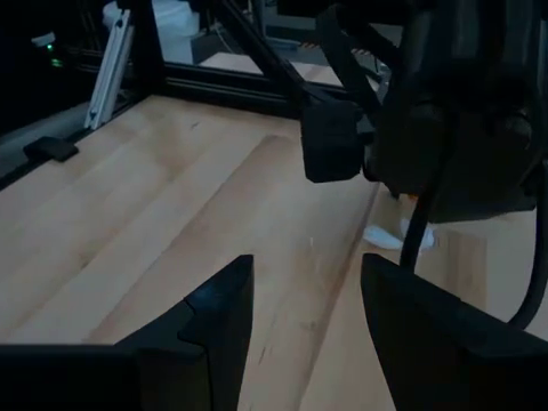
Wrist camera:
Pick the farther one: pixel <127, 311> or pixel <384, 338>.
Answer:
pixel <127, 311>
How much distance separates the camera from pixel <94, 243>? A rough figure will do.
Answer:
0.29 meters
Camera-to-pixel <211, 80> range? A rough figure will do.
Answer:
0.50 meters
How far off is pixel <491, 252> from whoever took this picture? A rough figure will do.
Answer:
0.28 meters
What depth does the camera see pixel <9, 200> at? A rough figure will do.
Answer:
0.34 meters
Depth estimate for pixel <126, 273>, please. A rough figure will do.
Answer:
0.27 meters
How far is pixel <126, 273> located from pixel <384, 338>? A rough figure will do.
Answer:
0.23 meters
